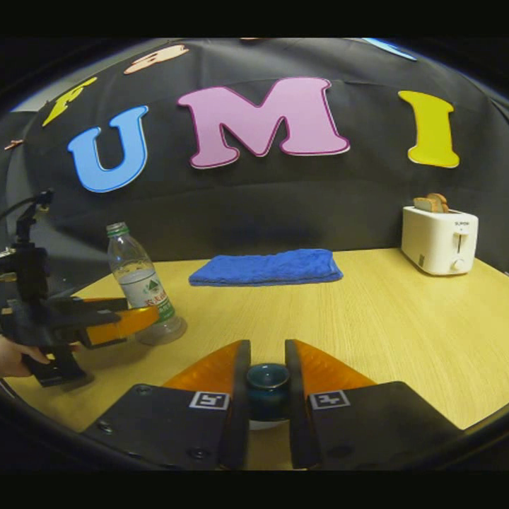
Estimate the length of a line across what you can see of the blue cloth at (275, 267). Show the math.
Physical span ≈ 35.6 cm
Edges: (192, 274), (335, 263)
Span in pixels = √((335 - 192)² + (274 - 263)²) = 143 px
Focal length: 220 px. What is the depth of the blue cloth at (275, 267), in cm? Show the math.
Depth = focal length × physical span / span in pixels = 220 × 35.6 / 143 = 54.8 cm
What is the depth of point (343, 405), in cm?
6.3
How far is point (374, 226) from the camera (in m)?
0.584
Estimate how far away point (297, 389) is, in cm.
8.3
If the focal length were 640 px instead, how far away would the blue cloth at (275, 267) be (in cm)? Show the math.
Depth = focal length × physical span / span in pixels = 640 × 35.6 / 143 = 159.3 cm
